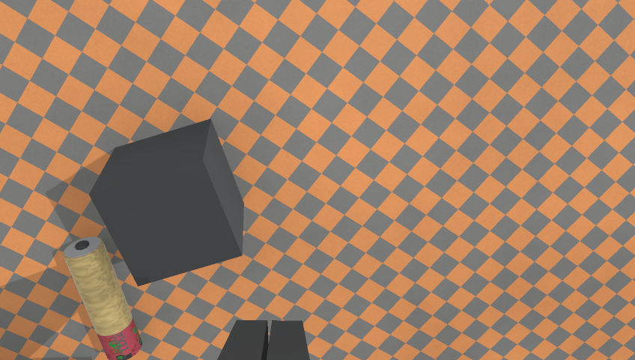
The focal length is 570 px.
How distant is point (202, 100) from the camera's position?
0.19 meters

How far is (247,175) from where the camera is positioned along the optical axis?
0.21 m

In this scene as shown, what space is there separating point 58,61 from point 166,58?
0.03 metres

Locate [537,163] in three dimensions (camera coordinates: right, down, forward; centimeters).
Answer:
(8.5, -0.6, 21.8)

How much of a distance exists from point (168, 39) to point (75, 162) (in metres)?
0.06

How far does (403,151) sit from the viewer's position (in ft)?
0.69

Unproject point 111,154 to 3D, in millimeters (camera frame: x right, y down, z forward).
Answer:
(-70, -9, 192)

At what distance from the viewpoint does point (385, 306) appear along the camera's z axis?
24.1 cm

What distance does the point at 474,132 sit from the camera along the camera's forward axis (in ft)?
0.69

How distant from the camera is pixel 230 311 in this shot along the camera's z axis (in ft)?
0.77

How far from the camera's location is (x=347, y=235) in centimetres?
22.3

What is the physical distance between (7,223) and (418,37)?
0.16 meters

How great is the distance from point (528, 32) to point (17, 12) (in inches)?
6.55

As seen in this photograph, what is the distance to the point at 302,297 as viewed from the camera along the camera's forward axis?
0.23 m

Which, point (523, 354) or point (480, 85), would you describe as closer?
point (480, 85)

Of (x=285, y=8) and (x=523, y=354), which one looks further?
(x=523, y=354)

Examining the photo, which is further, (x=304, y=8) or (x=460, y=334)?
(x=460, y=334)

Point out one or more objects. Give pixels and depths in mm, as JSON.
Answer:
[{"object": "battery", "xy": [102, 297], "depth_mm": 208}, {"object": "cube", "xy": [171, 203], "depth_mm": 170}]
